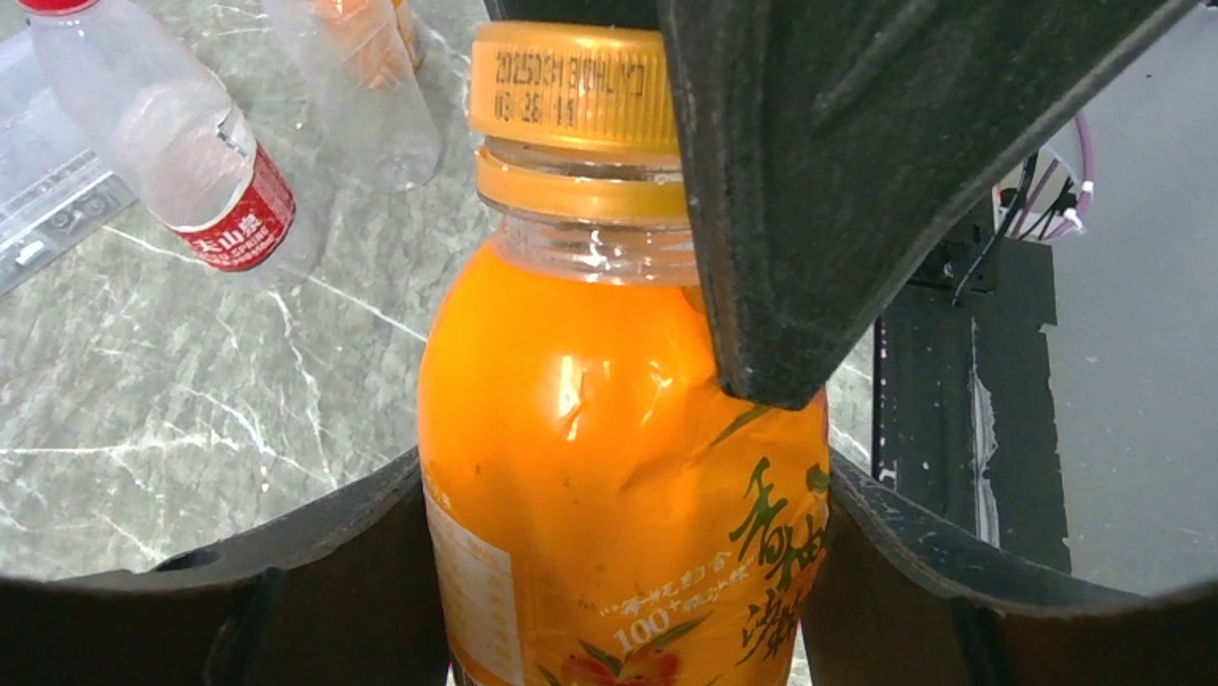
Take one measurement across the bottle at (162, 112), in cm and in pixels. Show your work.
Physical size: about 6.6 cm
Edge pixels: (107, 164), (208, 71)
Apparent size = sqrt((208 - 107)^2 + (164 - 71)^2) = 137 px
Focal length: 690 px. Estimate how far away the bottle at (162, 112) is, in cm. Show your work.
Distance = focal length * physical size / apparent size = 690 * 6.6 / 137 = 33.2 cm
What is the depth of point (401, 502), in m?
0.098
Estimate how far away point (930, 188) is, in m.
0.067
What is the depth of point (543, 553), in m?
0.081
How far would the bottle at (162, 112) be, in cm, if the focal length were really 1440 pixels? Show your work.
Distance = focal length * physical size / apparent size = 1440 * 6.6 / 137 = 69.4 cm
